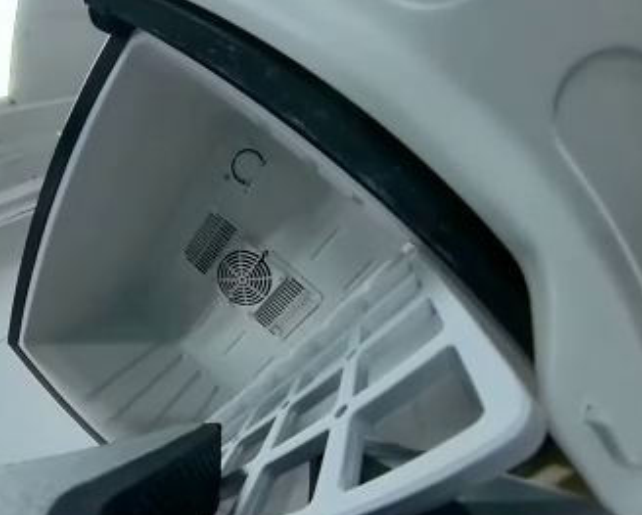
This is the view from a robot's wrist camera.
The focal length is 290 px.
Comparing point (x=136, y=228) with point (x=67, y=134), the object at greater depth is point (x=136, y=228).
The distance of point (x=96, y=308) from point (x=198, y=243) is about 18.1 centimeters.
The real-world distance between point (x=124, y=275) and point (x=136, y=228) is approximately 8.8 centimeters.
